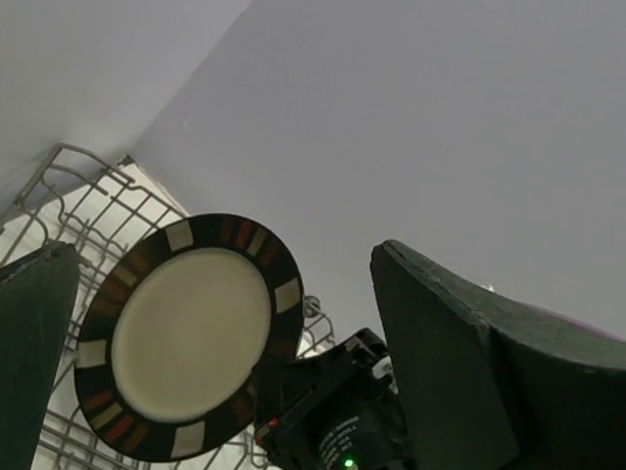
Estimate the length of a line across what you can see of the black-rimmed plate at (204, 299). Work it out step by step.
Physical size ≈ 21.9 cm
Edges: (114, 447), (260, 225)
Size in pixels = √((260 − 114)² + (447 − 225)²) = 266 px
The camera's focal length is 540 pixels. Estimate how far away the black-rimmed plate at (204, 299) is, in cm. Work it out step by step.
Distance = focal length × physical size ÷ size in pixels = 540 × 21.9 ÷ 266 = 44.5 cm
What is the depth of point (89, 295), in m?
0.588
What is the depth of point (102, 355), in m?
0.475
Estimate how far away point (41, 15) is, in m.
0.375
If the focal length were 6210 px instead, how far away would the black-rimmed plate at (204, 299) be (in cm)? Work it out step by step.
Distance = focal length × physical size ÷ size in pixels = 6210 × 21.9 ÷ 266 = 511.3 cm
